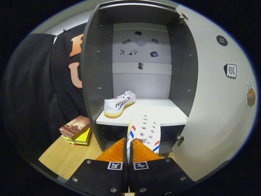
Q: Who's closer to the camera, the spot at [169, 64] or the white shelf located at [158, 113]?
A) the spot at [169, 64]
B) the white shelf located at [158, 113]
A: B
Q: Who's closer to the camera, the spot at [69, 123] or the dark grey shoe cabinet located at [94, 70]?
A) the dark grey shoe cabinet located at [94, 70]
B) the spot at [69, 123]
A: A
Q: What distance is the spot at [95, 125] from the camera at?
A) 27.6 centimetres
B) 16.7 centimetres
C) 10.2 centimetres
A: A
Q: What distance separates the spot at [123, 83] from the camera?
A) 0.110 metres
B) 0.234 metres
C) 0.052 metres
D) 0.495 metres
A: D
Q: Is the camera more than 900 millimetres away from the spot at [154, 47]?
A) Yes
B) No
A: B
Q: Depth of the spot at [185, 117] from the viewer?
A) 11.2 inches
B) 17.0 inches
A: A
